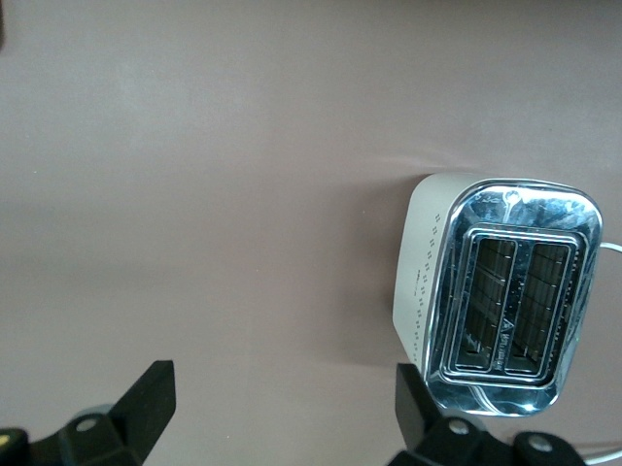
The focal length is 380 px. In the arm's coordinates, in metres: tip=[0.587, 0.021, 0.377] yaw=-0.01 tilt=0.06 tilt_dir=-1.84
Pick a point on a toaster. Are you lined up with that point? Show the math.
Toaster: pixel (500, 251)
Spot straight below the gripper: (307, 230)
Offset right in the picture ≈ 0.192 m
Offset up in the picture ≈ 0.005 m (as if seen from straight overhead; perspective puts the point's pixel below the landing spot)
Picture right, in the arm's axes = (cos(yaw), sin(yaw)) = (cos(-0.01), sin(-0.01)) = (1.000, -0.010)
Picture up, in the arm's axes = (-sin(yaw), cos(yaw)) = (0.010, 1.000)
Move = offset right * picture right + offset up * picture up = 0.192 * (1.000, -0.010) + 0.005 * (0.010, 1.000) = (0.192, 0.003) m
Target = tip + move = (0.587, 0.021) + (0.192, 0.003) = (0.779, 0.024) m
Length of the move = sqrt(0.192^2 + 0.003^2) = 0.192 m
Lined up (within 0.02 m)? 0.192 >= 0.02, so no
